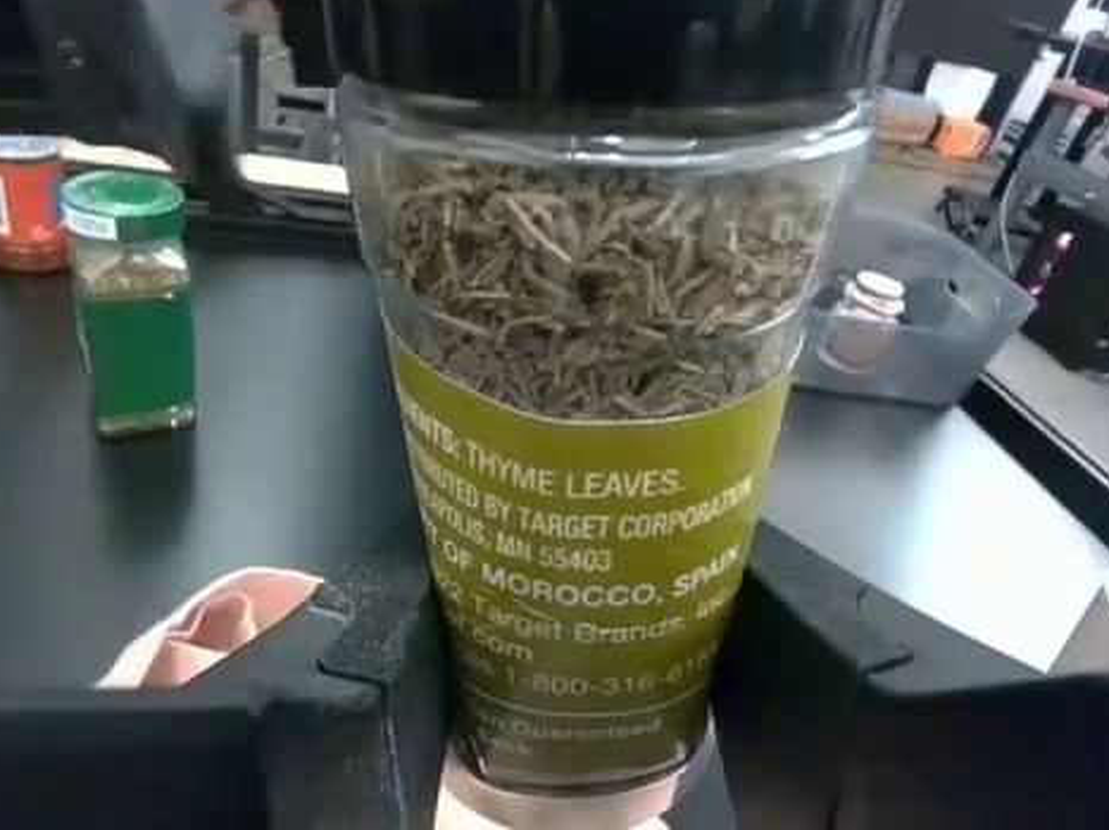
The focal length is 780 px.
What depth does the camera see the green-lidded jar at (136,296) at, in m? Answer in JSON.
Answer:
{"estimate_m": 0.313}
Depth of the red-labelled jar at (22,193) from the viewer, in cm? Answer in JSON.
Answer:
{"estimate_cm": 42.0}
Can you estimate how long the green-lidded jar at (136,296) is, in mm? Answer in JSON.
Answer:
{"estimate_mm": 113}
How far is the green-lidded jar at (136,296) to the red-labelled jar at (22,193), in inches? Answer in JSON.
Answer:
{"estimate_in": 6.8}
